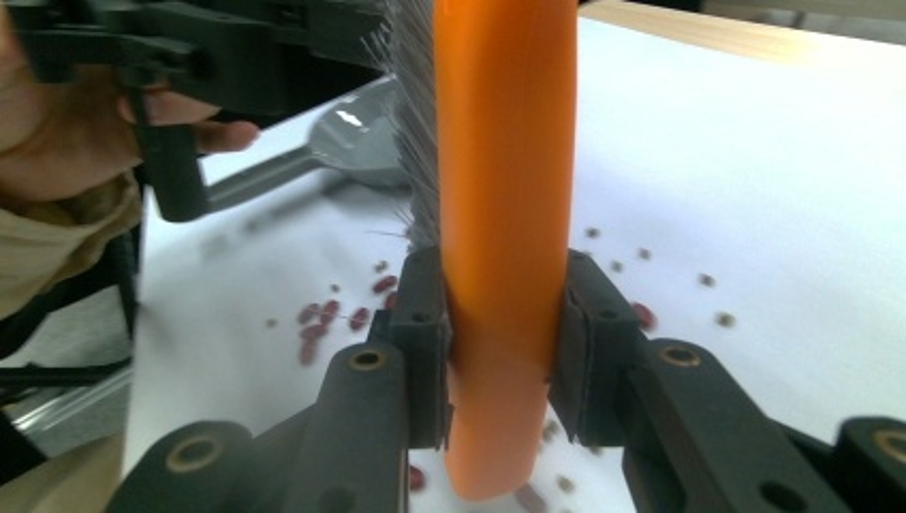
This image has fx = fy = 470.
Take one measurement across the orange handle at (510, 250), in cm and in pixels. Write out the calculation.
Physical size ≈ 2.2 cm
Opposite edges: (443, 250), (565, 250)
Size in pixels = 565 − 443 = 122 px
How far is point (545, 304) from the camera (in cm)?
8.4
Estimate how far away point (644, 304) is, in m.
0.225
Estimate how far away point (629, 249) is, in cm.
25.3
